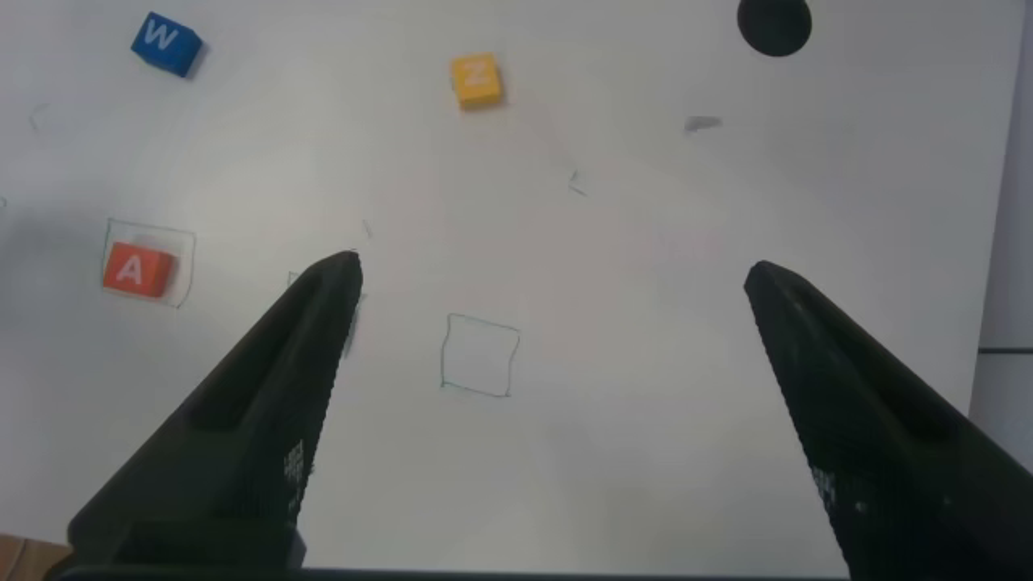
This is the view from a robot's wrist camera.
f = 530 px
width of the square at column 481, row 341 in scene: 1.8 inches
